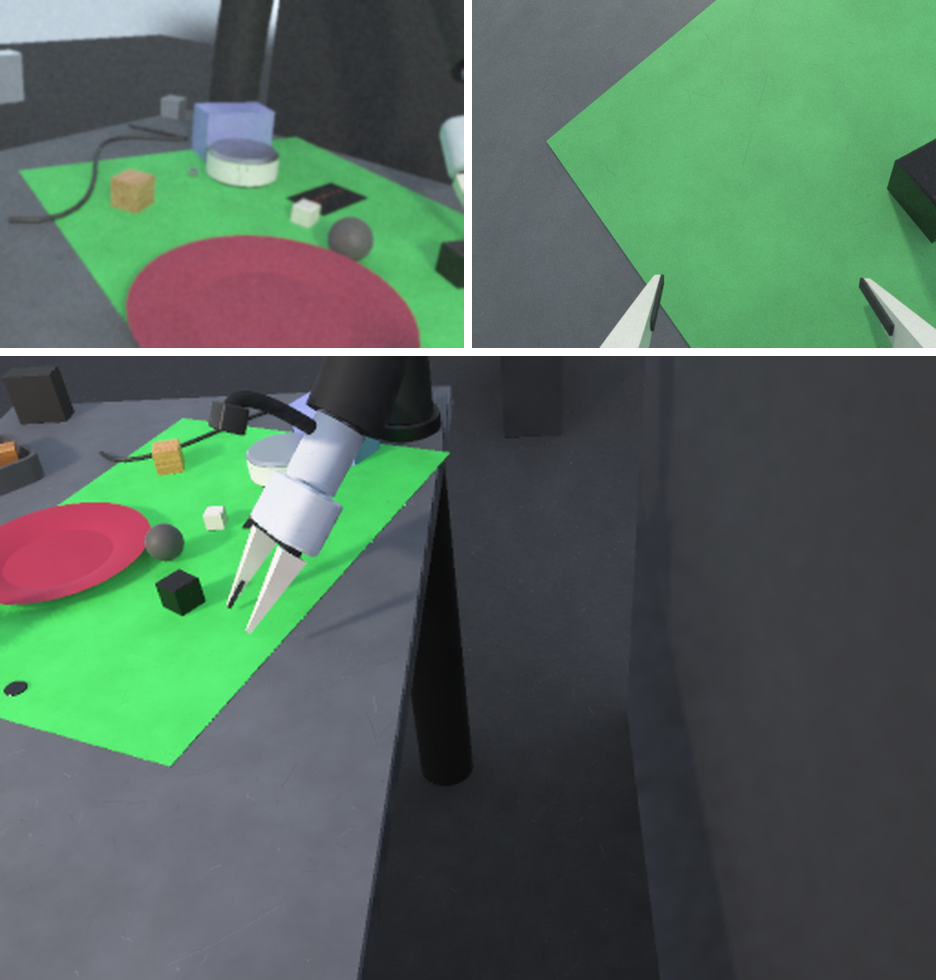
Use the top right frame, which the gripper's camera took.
Input: Work out how far the surface at (x=897, y=7) is from the surface at (x=842, y=62). Answer in millimetres.
Output: Approximately 50 mm.
Input: is the surface at (x=897, y=7) further away than 560 mm from cam
(yes/no)
Output: No.
Input: How far apart, point to point, are the surface at (x=684, y=273) and the surface at (x=657, y=256)? Answer in millimetres.
Output: Approximately 17 mm.
